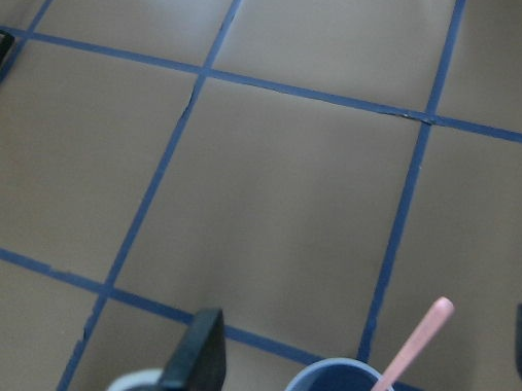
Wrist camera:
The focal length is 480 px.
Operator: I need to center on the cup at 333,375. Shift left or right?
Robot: left
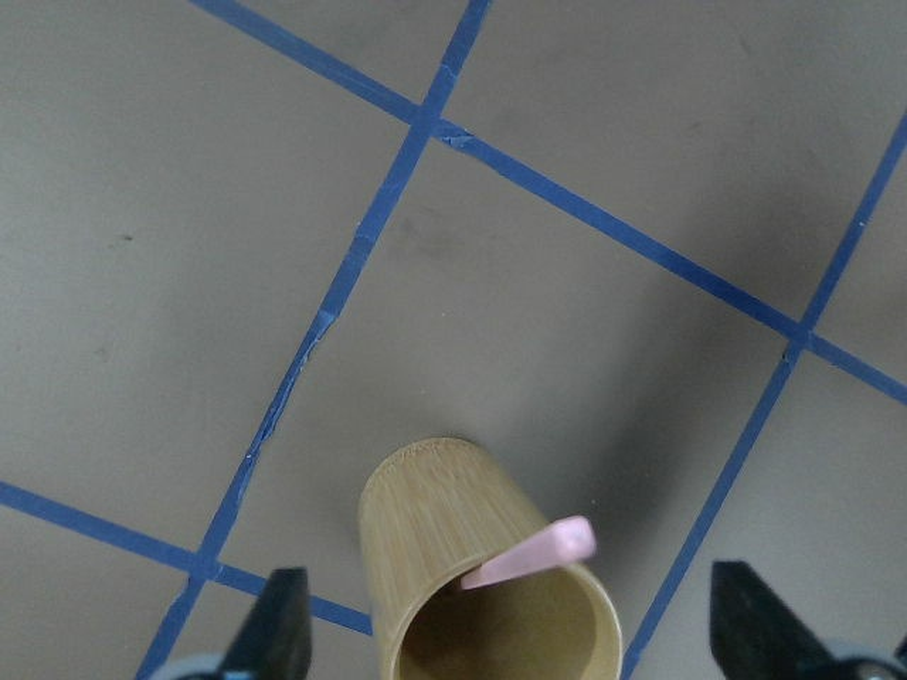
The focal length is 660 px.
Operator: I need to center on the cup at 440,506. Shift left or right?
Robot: left
